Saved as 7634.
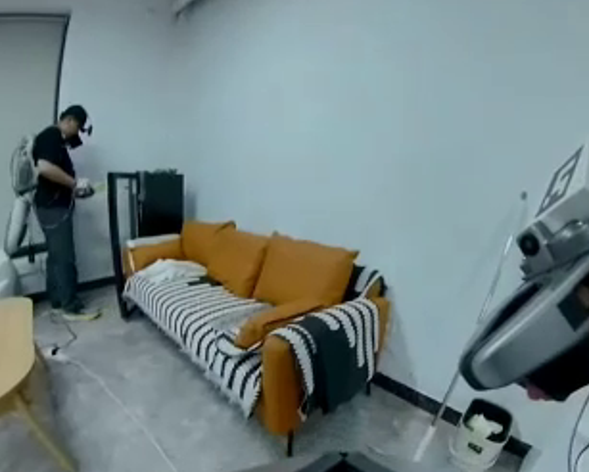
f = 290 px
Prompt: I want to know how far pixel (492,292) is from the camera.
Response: ~0.98 metres

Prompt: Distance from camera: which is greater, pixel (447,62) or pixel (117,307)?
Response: pixel (117,307)

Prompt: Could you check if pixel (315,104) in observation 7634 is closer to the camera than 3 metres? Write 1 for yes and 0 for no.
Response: 1

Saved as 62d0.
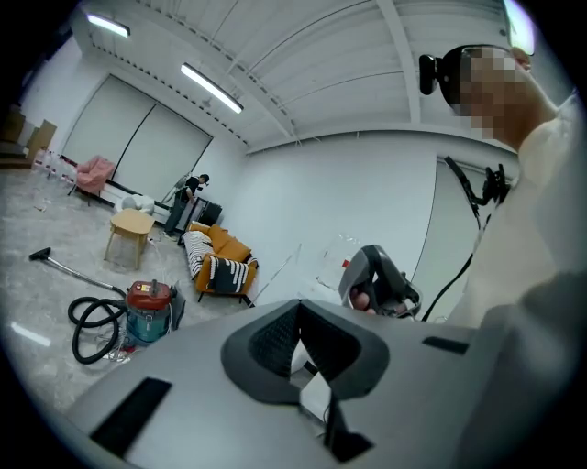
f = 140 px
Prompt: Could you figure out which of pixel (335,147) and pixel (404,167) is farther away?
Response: pixel (335,147)

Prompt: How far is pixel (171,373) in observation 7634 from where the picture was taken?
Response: ~1.43 metres

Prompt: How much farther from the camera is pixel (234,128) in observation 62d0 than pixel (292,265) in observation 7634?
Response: 1.39 metres

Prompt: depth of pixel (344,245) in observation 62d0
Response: ~1.05 metres

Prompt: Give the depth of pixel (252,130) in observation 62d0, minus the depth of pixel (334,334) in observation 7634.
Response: 1.71 metres

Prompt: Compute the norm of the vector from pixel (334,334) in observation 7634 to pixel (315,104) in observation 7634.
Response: ~1.24 metres

